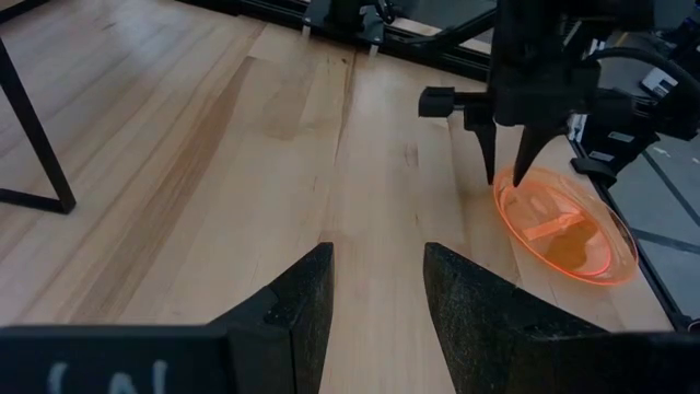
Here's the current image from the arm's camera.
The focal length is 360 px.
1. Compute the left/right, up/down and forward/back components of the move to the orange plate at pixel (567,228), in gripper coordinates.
right: 0.220 metres, down: 0.102 metres and forward: 0.250 metres
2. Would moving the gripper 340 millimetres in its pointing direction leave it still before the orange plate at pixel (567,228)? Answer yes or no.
no
